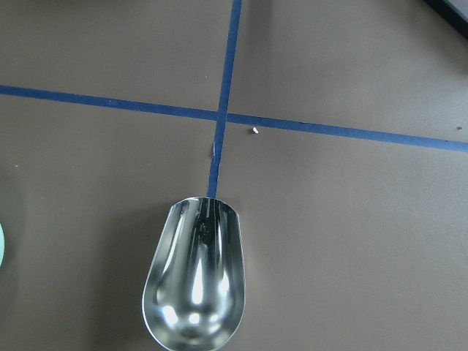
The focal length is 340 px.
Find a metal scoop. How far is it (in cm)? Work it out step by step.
Pixel: (194, 300)
Opposite edges: (148, 273), (243, 273)
Size in pixels = 243 - 148 = 95 px
True size: about 9.4 cm
Depth = focal length * true size / size in pixels = 340 * 9.4 / 95 = 33.6 cm
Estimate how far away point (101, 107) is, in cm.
37.0
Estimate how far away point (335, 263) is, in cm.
36.3
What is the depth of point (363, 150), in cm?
36.8
